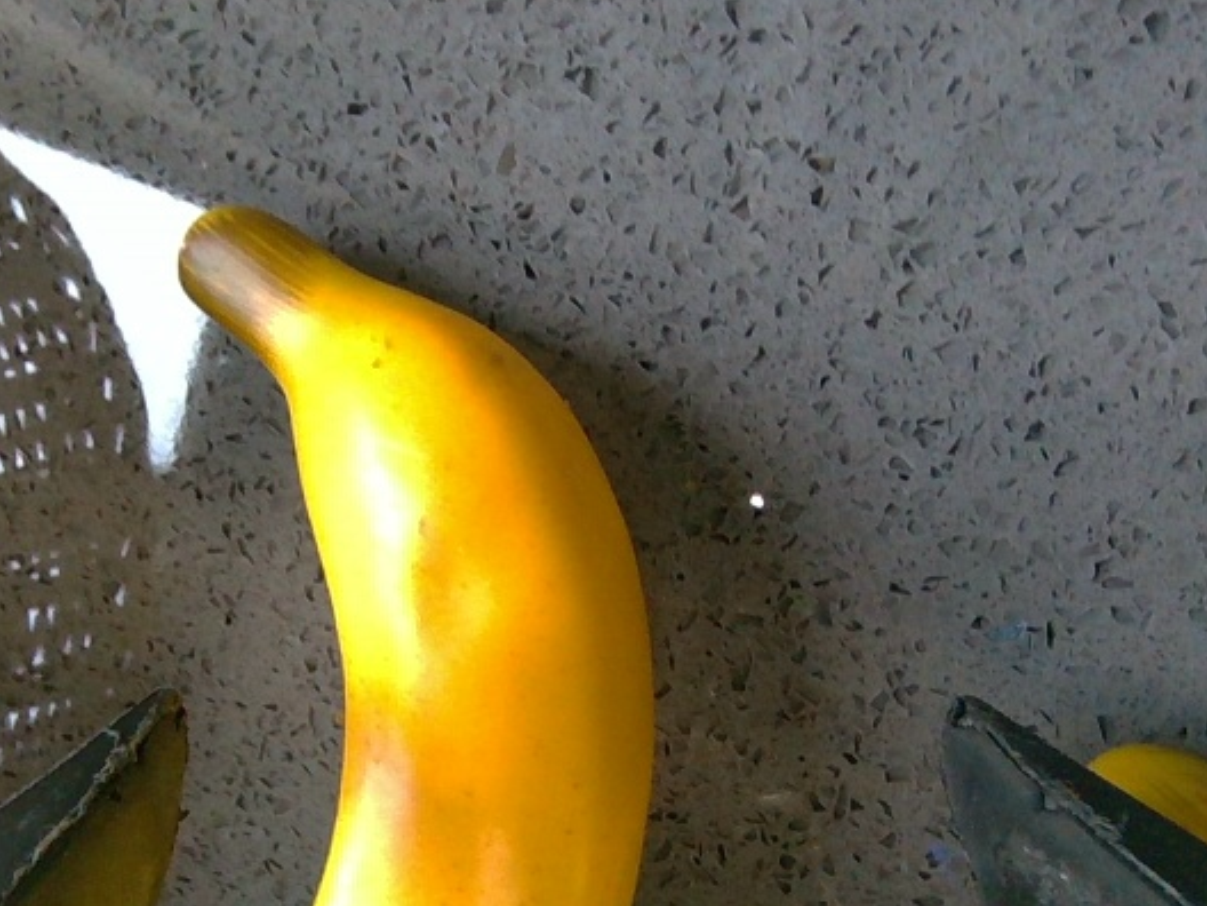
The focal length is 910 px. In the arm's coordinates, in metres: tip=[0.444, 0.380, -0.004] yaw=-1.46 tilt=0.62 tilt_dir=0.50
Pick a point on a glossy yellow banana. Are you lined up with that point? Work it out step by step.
Glossy yellow banana: pixel (1166, 779)
Going straight down, the gripper lands at: (560, 720)
Gap right in the picture ~ 0.068 m
Gap up in the picture ~ -0.007 m
Picture right, in the arm's axes = (cos(yaw), sin(yaw)) = (cos(-1.46), sin(-1.46)) = (0.111, -0.994)
Picture up, in the arm's axes = (-sin(yaw), cos(yaw)) = (0.994, 0.111)
Move = gap right * picture right + gap up * picture up = 0.068 * (0.111, -0.994) + (-0.007) * (0.994, 0.111) = (0.001, -0.068) m
Target = tip + move = (0.444, 0.380) + (0.001, -0.068) = (0.445, 0.312) m
Distance to move = sqrt(0.001**2 + (-0.068)**2) = 0.068 m
Lined up (within 0.02 m)? 0.068 >= 0.02, so no
